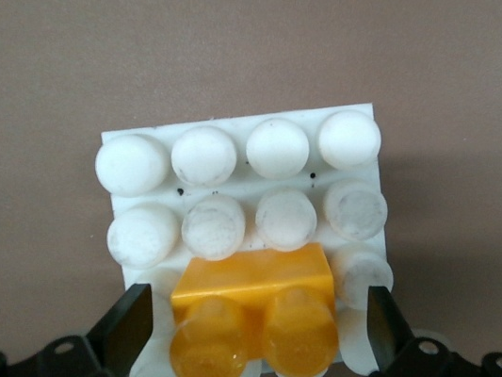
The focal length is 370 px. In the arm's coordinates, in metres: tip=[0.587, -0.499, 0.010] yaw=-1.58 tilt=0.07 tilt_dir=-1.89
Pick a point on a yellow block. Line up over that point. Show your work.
Yellow block: at (253, 306)
Going straight down, the gripper lands at: (261, 293)
Gap right in the image: about -0.003 m
Gap up in the image: about 0.005 m, ignoring height (the point only appears below the landing spot because of the viewpoint)
Image right, in the arm's axes = (cos(yaw), sin(yaw)) = (cos(-1.58), sin(-1.58)) = (-0.009, -1.000)
Image up, in the arm's axes = (-sin(yaw), cos(yaw)) = (1.000, -0.009)
Move = gap right * image right + gap up * image up = -0.003 * (-0.009, -1.000) + 0.005 * (1.000, -0.009) = (0.005, 0.003) m
Goal = tip + move = (0.587, -0.499) + (0.005, 0.003) = (0.592, -0.496) m
Distance to move = sqrt(0.005^2 + 0.003^2) = 0.006 m
Lined up already (within 0.02 m)? 0.006 < 0.02, so yes
